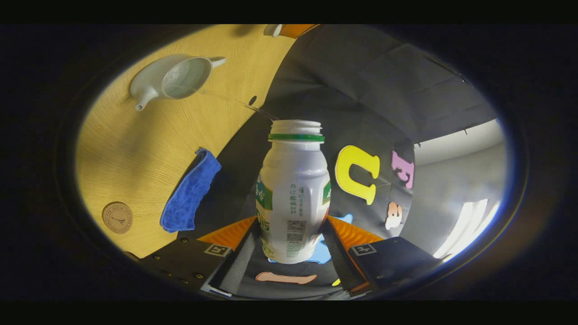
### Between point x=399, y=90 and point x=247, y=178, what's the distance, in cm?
about 102.7 cm

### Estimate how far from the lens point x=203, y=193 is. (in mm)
about 367 mm

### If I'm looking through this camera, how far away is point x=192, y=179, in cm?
about 28.7 cm

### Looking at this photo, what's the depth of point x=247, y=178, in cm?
about 47.4 cm

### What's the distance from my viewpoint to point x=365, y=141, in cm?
about 60.0 cm

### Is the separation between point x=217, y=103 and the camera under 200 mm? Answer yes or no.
no

